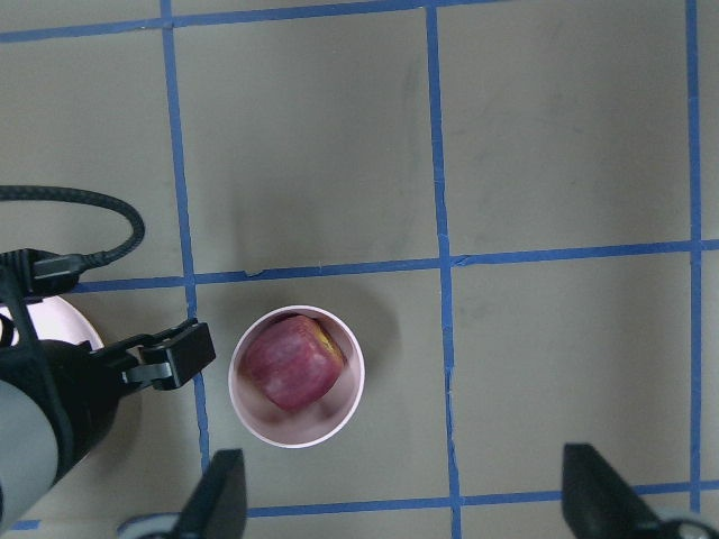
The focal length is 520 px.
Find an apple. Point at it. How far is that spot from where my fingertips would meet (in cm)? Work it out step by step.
Where the fingertips would meet: pixel (400, 459), depth ≈ 16.0 cm
Apple: pixel (293, 362), depth ≈ 43.4 cm
Ahead = object depth - fingertip depth = 43.4 - 16.0 = 27.4 cm
Right of the fingertips ≈ -6.8 cm
Down from the fingertips ≈ 1.8 cm
Total distance = √(ahead² + right² + down²) = √(27.4² + (-6.8)² + 1.8²) = 28.3 cm
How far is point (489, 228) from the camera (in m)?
0.48
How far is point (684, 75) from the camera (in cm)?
46.8
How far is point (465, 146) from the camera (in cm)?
47.7
